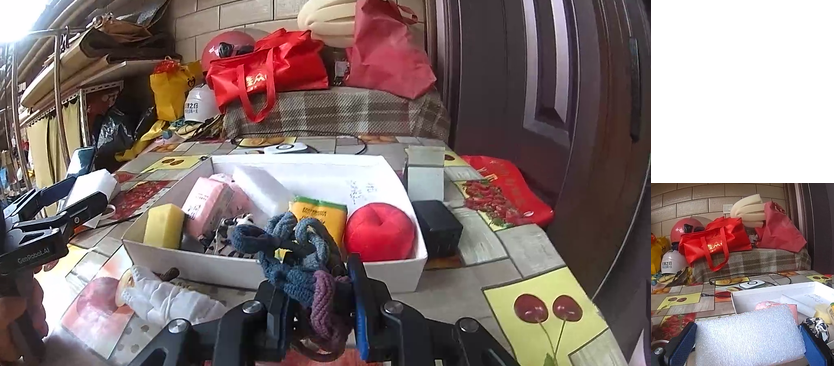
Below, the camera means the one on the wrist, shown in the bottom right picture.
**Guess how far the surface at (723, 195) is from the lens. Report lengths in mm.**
931 mm

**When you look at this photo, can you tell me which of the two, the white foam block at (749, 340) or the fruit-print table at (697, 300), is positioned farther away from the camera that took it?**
The fruit-print table

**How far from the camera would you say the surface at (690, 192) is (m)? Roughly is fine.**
0.87 m

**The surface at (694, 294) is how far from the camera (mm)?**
479 mm

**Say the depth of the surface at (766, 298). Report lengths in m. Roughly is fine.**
0.36 m

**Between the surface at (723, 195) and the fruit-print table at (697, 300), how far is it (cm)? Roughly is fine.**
89 cm

